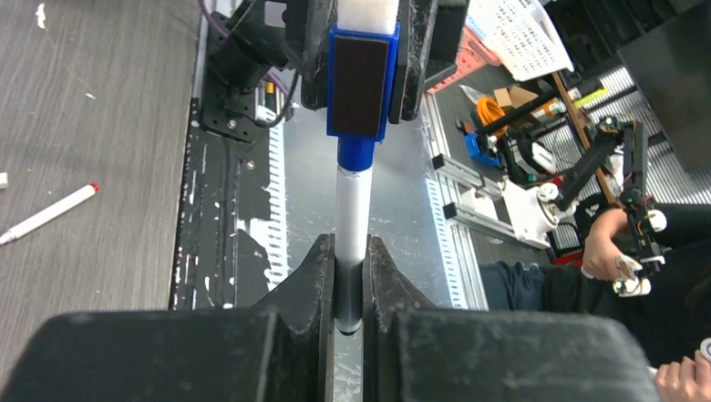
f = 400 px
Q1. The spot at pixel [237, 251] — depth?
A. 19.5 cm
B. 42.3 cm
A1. B.

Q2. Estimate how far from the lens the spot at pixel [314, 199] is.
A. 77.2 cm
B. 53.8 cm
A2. B.

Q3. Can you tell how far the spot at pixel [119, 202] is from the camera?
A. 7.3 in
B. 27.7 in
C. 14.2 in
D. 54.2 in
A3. C.

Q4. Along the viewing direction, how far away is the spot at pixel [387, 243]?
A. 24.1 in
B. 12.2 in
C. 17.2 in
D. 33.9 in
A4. A.

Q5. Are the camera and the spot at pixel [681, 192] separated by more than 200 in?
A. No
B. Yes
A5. A.

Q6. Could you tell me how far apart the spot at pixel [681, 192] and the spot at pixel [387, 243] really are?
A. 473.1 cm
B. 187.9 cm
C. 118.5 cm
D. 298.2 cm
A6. D.

